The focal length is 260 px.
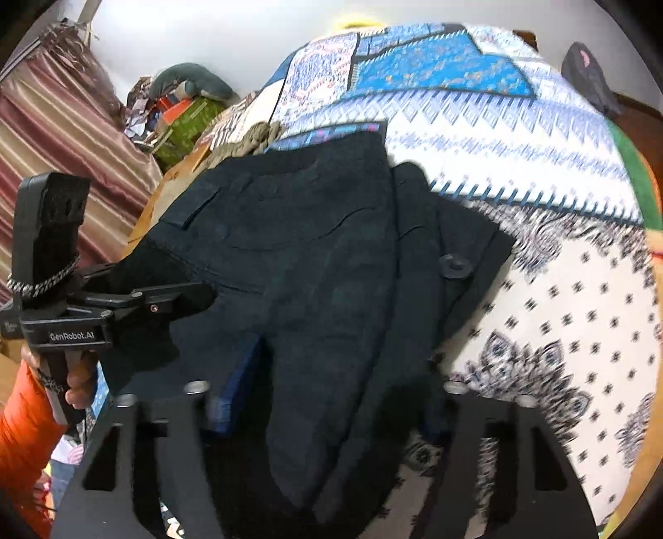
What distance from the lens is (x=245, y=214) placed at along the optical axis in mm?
174

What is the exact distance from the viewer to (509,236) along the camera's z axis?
115mm

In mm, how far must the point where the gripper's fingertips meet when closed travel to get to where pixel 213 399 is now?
70

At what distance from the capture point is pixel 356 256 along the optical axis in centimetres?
12.4

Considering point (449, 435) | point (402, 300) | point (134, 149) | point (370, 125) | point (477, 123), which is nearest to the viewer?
point (449, 435)

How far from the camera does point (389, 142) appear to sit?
0.177m

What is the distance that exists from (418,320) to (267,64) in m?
1.665

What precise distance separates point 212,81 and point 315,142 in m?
1.609

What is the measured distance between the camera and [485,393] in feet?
0.309

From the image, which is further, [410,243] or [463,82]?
[463,82]

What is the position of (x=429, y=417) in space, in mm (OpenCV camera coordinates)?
(32, 43, 64)

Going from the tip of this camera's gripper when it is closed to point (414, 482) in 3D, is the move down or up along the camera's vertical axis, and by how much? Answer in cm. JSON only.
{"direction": "down", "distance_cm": 6.1}

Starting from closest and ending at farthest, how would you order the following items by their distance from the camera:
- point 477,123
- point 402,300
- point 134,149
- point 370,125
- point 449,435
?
point 449,435
point 402,300
point 477,123
point 370,125
point 134,149

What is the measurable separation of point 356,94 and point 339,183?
0.492ft

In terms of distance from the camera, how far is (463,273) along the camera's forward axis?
108 millimetres

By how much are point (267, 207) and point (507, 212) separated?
16.2 centimetres

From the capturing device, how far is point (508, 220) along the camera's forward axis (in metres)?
0.127

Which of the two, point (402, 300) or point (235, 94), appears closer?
point (402, 300)

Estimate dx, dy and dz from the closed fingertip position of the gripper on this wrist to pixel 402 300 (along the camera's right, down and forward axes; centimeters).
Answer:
(3.4, -2.5, -1.8)

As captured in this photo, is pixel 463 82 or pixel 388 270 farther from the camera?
pixel 463 82

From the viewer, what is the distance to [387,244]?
12.1 cm

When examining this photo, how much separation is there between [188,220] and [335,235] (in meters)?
0.121

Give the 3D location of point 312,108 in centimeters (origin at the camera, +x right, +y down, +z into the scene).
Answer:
(-2.0, -28.4, 37.2)

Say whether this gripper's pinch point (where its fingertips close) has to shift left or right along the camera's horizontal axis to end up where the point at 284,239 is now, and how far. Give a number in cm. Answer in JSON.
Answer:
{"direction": "left", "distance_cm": 2.5}

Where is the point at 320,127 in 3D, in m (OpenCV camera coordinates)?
(-0.003, -0.137, 0.212)

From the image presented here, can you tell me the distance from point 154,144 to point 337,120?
173.2 cm

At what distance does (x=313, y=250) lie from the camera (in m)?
0.141
